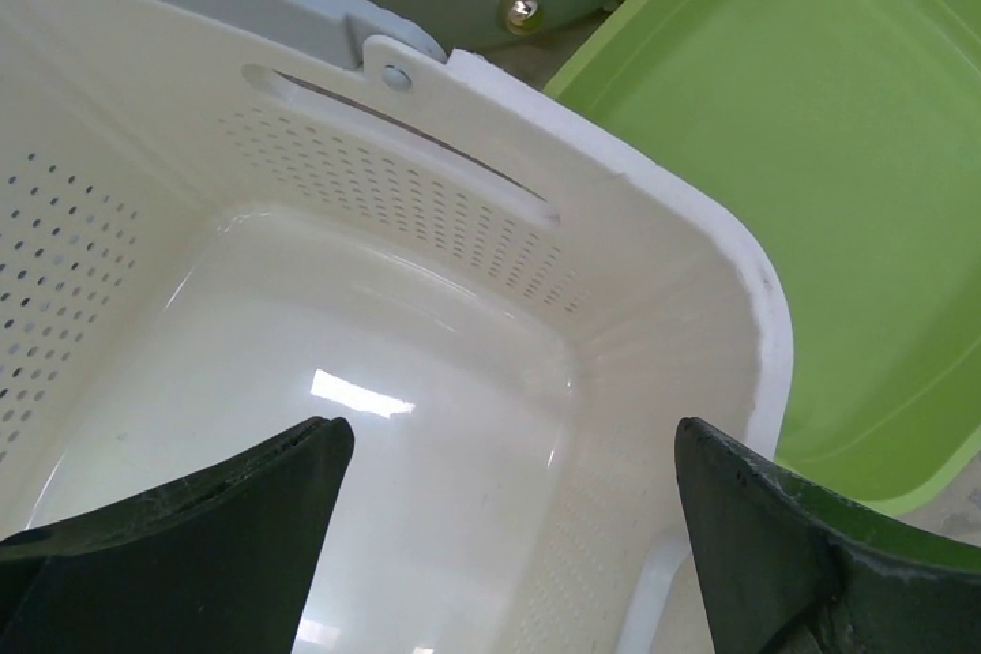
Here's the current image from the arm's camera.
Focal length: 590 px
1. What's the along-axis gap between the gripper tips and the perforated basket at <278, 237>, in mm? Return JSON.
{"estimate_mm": 179}
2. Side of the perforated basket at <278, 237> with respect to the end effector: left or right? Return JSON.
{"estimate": "left"}
